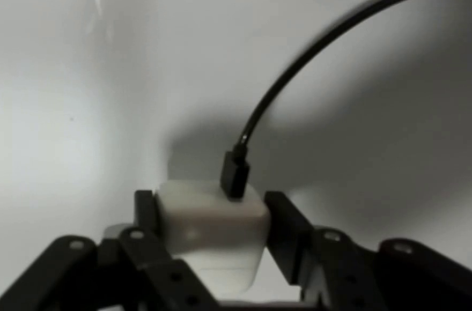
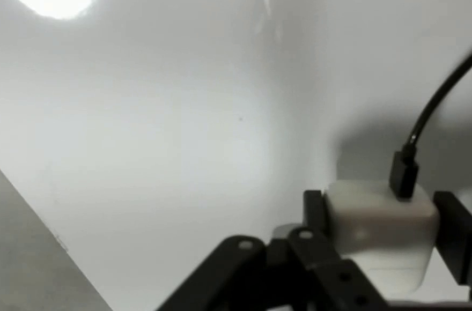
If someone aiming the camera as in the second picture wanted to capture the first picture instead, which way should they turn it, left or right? Right
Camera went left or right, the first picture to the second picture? Left
